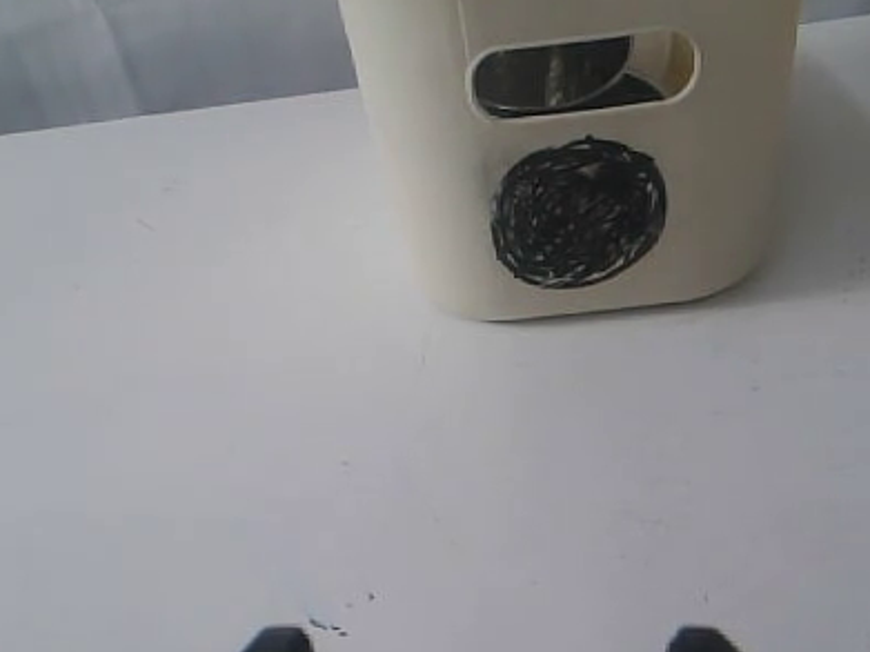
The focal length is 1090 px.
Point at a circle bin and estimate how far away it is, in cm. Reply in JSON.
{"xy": [414, 196], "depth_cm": 39.4}
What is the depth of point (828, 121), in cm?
56.8
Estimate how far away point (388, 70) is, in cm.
35.2
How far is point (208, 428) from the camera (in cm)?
40.9
